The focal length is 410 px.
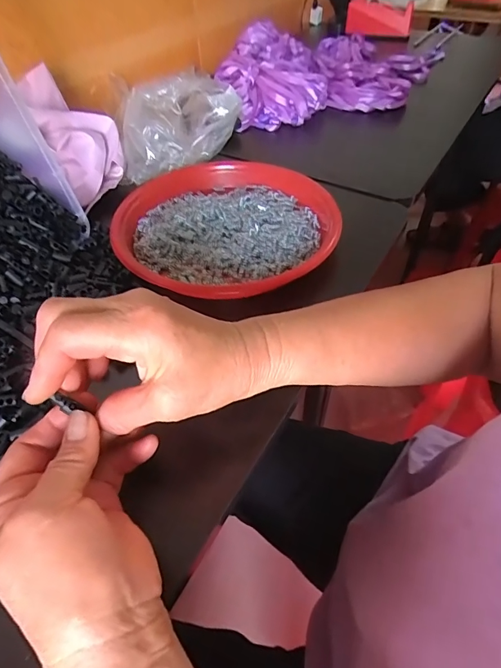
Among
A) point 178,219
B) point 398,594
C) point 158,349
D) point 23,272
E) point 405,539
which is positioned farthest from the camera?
point 178,219

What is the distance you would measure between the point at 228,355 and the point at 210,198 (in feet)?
0.97

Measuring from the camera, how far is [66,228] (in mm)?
415

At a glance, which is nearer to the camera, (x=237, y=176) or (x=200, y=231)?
(x=200, y=231)

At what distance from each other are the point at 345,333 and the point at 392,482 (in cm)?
21.6

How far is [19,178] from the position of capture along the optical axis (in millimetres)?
399

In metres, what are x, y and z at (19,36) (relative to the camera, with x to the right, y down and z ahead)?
(-0.284, -0.366, 0.501)

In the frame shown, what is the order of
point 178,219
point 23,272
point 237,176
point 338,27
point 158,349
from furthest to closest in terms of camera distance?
point 338,27 > point 237,176 > point 178,219 > point 23,272 > point 158,349

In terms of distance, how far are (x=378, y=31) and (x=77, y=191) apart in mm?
878

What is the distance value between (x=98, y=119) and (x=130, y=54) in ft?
0.89

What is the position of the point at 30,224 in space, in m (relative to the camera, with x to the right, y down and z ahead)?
(-0.213, -0.106, 0.394)

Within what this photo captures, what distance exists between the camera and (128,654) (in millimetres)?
176

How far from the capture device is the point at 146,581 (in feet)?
0.66

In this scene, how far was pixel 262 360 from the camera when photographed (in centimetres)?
25.2

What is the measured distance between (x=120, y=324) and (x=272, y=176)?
1.210 ft

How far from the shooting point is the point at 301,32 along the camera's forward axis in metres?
1.13

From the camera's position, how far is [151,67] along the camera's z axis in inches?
28.05

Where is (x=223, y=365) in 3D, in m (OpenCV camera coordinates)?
(-0.016, 0.018, 0.237)

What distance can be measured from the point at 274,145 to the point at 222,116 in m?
0.16

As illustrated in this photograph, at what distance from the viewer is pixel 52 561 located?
177 millimetres

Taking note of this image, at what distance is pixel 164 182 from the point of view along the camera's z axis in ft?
1.72

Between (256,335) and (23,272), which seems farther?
(23,272)

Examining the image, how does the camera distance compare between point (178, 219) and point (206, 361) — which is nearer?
point (206, 361)
